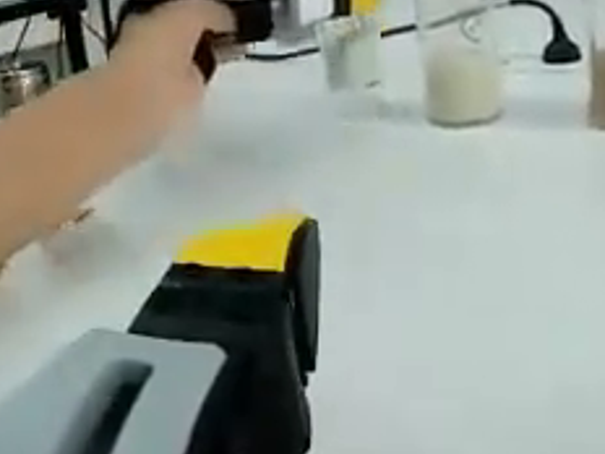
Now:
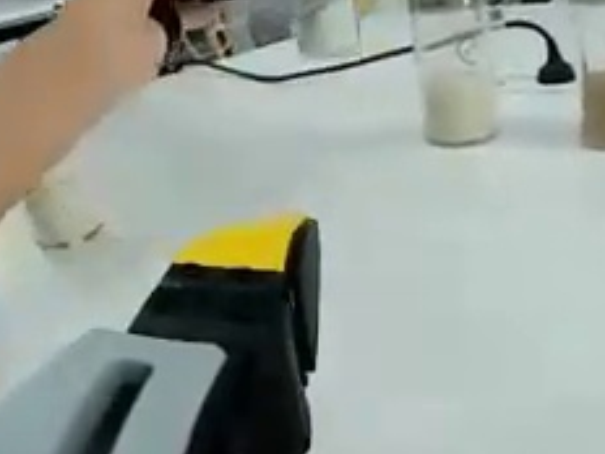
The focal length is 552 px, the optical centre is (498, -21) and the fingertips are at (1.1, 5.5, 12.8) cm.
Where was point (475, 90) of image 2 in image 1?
[479, 69]
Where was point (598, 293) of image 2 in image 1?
out of view
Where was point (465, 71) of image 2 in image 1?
[469, 49]
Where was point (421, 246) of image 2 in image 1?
[423, 230]
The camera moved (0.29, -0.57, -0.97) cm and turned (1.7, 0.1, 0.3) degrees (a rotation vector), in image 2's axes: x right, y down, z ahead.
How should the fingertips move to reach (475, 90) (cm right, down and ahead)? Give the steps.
Match in image 1: (479, 69)
Lens distortion: small
Corrected for the turn = (479, 69) rotated by (-1.7, -0.1, -0.3) degrees = (478, 86)
Parallax in y = 86 - 90 = -4 px, too small to triangulate
Estimated depth ≈ 37.6 cm
Right of the camera = (x - centre x) × depth / focal length = (475 - 498) × 37.6 / 552 = -1.6 cm
Down from the camera = (y - centre y) × depth / focal length = (90 - (-21)) × 37.6 / 552 = 7.6 cm
From the fingertips = (right, down, depth) - fingertips = (-1.6, 7.6, 37.6) - (1.1, 5.5, 12.8) = (-2.7, 2.1, 24.8) cm
If I closed now, would that point be between the fingertips? no
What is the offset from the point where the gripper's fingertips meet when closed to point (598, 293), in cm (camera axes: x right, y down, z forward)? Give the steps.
Match in image 1: out of view, so can't triangulate
Estimated depth ≈ 19.4 cm
Right of the camera ≈ 4.0 cm
Down from the camera ≈ 12.7 cm
From the fingertips = (right, down, depth) - fingertips = (4.0, 12.7, 19.4) - (1.1, 5.5, 12.8) = (2.9, 7.2, 6.6) cm
If I closed now, would that point be between the fingertips? no
